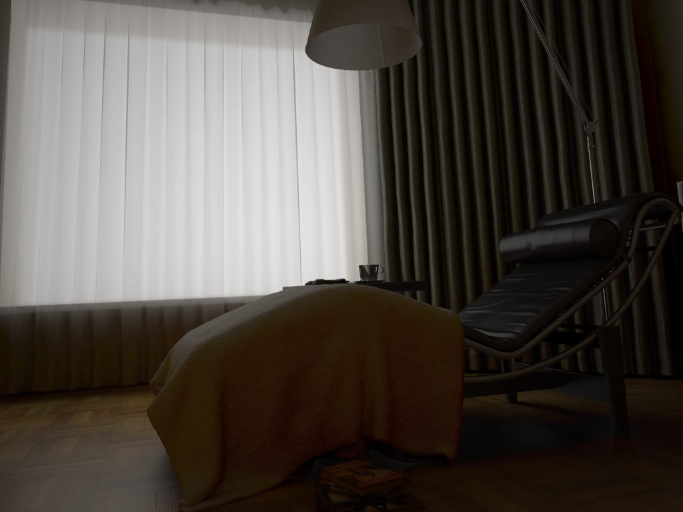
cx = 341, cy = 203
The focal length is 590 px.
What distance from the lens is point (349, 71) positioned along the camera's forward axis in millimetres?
3843

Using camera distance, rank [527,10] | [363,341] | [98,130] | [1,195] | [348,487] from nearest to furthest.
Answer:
1. [348,487]
2. [363,341]
3. [527,10]
4. [1,195]
5. [98,130]

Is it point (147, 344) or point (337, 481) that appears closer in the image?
point (337, 481)

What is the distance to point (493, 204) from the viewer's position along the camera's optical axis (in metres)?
3.36

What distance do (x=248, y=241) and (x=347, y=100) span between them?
3.63 ft

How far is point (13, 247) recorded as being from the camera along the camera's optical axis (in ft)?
10.1

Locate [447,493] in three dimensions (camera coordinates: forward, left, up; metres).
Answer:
(1.42, -0.26, -0.70)

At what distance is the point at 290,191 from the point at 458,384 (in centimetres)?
208

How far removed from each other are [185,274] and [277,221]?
617mm

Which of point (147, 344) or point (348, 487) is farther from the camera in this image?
point (147, 344)

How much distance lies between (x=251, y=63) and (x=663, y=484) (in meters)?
3.01

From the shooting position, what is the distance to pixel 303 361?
160 cm

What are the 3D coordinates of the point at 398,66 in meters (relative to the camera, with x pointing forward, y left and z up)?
(3.71, -0.36, 0.86)

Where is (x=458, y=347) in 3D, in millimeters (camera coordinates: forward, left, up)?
(1734, -345, -424)

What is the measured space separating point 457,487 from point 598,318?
187 centimetres

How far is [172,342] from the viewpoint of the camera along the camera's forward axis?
128 inches

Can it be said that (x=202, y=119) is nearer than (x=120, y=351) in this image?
No

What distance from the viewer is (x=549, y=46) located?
2.68m

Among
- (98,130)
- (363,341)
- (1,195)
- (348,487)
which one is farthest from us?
(98,130)

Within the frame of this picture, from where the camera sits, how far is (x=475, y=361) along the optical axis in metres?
3.26

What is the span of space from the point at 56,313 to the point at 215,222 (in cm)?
95

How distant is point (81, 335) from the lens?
3111 mm

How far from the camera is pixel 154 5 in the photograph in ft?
11.4
